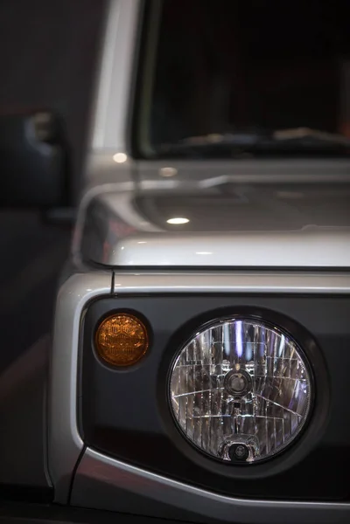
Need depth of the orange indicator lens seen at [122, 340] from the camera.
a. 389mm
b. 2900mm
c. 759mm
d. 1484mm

d

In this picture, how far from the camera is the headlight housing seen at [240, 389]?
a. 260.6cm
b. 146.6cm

b

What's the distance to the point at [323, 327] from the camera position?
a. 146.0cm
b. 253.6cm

a

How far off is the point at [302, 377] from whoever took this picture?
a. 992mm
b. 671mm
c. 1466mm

c

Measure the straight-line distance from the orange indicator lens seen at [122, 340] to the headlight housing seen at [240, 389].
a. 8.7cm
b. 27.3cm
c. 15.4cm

c

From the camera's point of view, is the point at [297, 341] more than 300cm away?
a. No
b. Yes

a

